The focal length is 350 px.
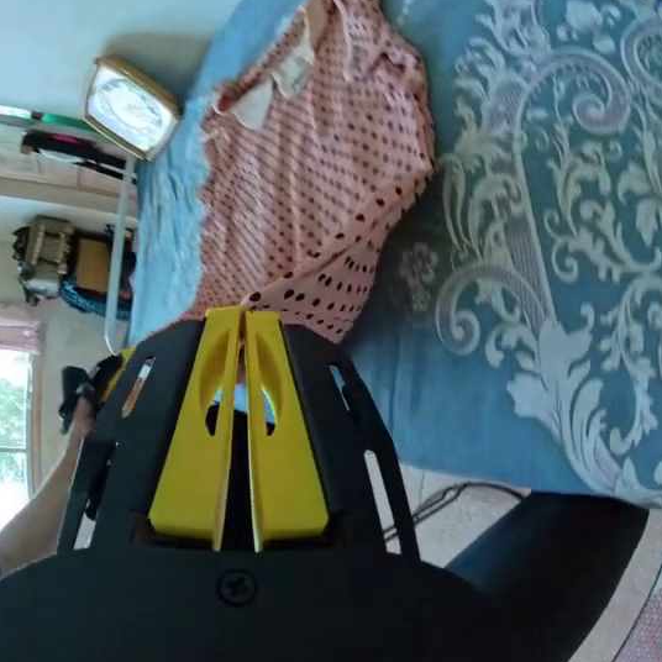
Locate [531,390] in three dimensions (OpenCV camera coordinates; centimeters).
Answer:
(16.5, 4.7, 26.2)

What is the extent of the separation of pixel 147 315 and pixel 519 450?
4.048 ft

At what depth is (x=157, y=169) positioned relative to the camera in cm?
125.4

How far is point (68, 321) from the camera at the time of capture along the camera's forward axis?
3.024 m

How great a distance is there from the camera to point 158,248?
3.752 ft

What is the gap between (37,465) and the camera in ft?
9.350

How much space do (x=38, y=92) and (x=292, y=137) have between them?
1.428 m

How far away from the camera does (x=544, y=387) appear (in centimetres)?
25.5

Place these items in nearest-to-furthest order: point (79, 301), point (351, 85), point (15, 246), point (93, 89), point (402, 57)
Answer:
point (402, 57) < point (351, 85) < point (93, 89) < point (15, 246) < point (79, 301)

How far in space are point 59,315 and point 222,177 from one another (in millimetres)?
3474

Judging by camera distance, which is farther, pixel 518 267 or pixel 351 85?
pixel 351 85

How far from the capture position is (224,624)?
0.128ft

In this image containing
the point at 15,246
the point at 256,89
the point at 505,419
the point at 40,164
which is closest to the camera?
the point at 505,419

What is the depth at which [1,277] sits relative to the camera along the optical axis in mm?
2433

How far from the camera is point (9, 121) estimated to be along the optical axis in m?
0.968

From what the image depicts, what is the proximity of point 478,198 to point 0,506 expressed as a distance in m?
5.039

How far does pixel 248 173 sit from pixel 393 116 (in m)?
0.366

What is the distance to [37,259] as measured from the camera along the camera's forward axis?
6.805ft

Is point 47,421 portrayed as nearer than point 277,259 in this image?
No

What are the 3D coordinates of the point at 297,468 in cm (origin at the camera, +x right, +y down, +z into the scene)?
(-0.6, 2.9, 7.0)

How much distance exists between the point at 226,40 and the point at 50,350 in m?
3.621

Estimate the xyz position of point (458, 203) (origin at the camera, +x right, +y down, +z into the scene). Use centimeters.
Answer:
(13.2, -12.4, 33.0)

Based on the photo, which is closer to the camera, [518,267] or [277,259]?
[518,267]
